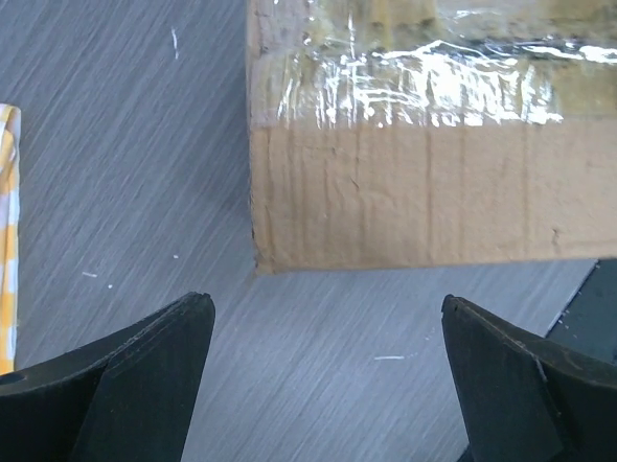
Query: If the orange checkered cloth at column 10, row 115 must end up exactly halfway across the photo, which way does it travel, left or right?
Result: Right
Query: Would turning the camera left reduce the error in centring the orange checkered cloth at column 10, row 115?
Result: Yes
